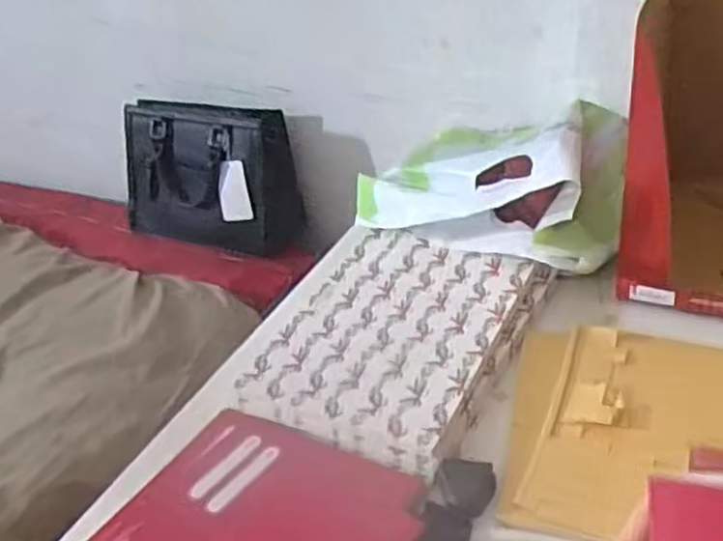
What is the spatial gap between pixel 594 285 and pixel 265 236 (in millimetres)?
523

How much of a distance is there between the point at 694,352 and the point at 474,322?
17.3 centimetres

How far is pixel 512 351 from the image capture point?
0.608 meters

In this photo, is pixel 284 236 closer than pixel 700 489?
No

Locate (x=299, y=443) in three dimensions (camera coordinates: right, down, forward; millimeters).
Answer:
(-47, 130, 555)

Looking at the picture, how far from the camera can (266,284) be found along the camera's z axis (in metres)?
1.018

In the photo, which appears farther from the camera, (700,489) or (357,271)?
(357,271)

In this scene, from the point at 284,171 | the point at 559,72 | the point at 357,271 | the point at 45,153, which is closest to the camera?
the point at 357,271

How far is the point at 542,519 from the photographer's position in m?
0.483

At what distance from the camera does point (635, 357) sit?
1.925 feet

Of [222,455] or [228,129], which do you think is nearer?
[222,455]

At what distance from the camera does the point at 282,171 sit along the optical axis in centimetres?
105.9

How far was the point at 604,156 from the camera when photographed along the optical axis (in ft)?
2.351

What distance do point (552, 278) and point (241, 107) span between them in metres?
0.549

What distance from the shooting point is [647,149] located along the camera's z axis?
1.850ft

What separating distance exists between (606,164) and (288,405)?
38.2 cm

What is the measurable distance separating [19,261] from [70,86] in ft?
1.533

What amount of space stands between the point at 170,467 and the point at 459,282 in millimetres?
289

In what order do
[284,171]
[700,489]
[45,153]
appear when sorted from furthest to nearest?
1. [45,153]
2. [284,171]
3. [700,489]

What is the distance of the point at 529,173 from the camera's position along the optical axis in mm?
633

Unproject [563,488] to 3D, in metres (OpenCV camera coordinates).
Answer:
(0.135, 0.147, 0.497)

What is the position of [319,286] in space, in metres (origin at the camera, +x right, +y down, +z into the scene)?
(-0.039, 0.015, 0.683)

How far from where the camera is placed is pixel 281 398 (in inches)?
22.27
